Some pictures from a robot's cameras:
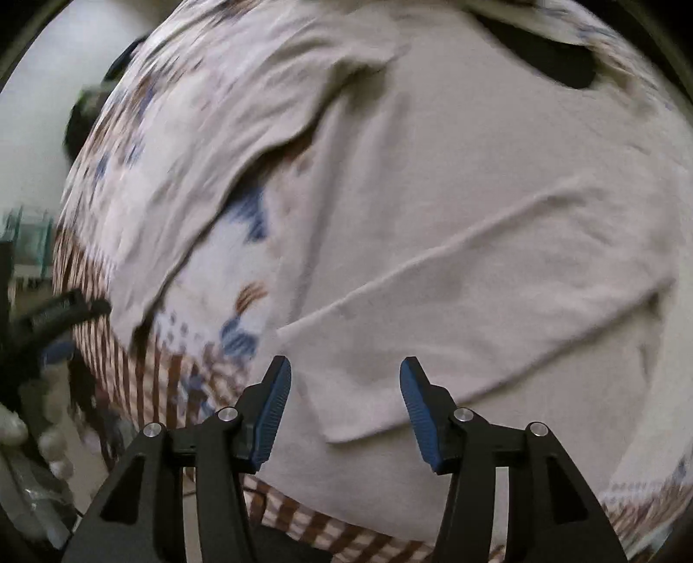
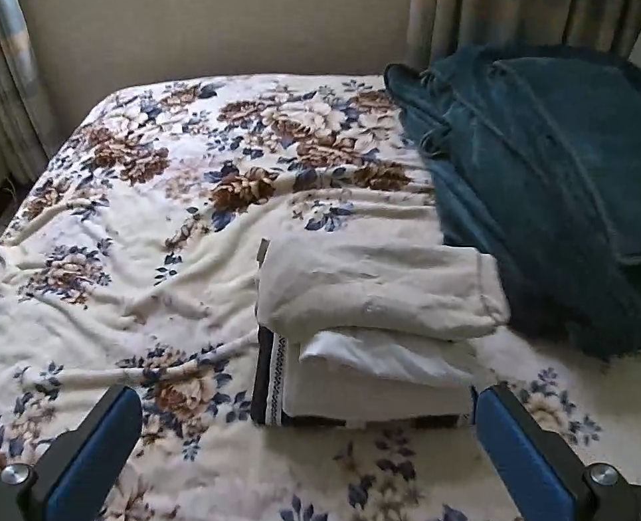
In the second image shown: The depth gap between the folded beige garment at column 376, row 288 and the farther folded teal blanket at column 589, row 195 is 110 millimeters.
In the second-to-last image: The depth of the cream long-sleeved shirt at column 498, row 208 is 136 millimeters.
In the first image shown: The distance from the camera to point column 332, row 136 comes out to 172 millimeters.
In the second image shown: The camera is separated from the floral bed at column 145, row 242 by 699 millimeters.
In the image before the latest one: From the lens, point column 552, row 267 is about 123 millimeters away.
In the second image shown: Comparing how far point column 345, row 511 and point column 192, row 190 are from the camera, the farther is point column 192, row 190.
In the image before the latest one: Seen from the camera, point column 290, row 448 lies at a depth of 174 millimeters.
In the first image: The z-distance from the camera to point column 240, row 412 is 75 millimeters.
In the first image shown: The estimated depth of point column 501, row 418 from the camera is 125 millimeters.
